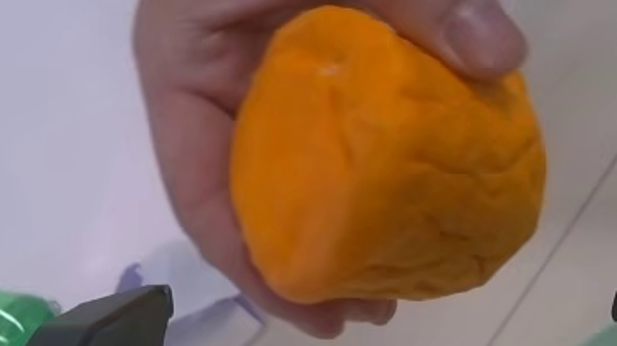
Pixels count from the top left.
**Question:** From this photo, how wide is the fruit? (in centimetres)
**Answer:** 6.8

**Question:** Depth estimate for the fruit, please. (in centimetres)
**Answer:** 11.1

